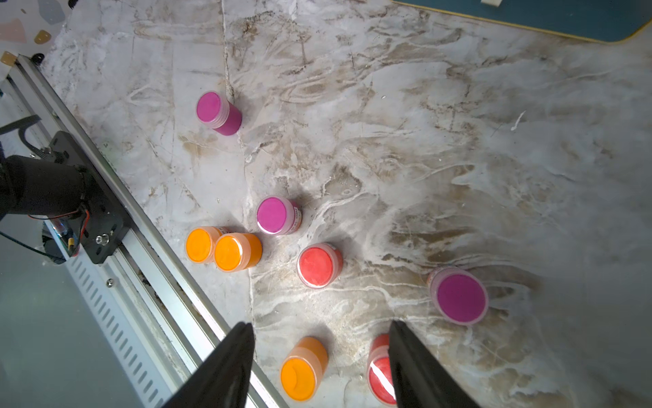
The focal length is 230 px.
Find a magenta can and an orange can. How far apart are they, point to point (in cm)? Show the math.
Magenta can: pixel (218, 114), depth ≈ 22.9 cm
Orange can: pixel (304, 366), depth ≈ 17.9 cm
Difference across the image ≈ 22.1 cm
Depth difference = 22.9 - 17.9 = 5.0 cm
Total distance = √(difference across the image² + depth difference²) = √(22.1² + 5.0²) = 22.7 cm
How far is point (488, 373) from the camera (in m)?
0.17
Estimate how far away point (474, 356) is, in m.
0.18
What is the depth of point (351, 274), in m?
0.21
